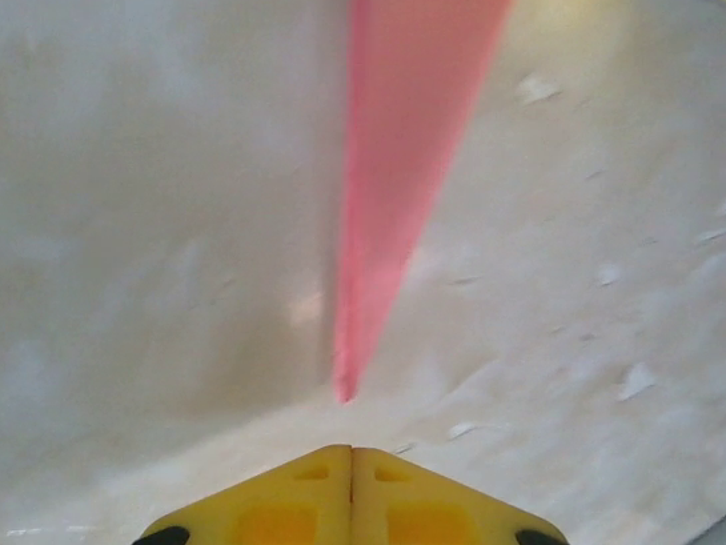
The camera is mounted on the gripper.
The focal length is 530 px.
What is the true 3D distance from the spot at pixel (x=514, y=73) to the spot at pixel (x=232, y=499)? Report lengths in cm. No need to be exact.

9cm

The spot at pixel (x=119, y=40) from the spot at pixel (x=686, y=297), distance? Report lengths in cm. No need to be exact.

16cm

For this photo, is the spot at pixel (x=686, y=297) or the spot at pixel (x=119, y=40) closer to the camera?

The spot at pixel (x=119, y=40)

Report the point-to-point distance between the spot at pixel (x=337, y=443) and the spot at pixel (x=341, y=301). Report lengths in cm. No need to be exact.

3cm

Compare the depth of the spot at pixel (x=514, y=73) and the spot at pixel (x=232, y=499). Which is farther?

The spot at pixel (x=514, y=73)

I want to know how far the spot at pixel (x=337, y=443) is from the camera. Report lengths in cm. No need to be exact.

12cm

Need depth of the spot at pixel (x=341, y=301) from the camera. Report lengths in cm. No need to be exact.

10cm

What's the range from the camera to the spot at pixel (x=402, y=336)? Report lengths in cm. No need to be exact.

11cm

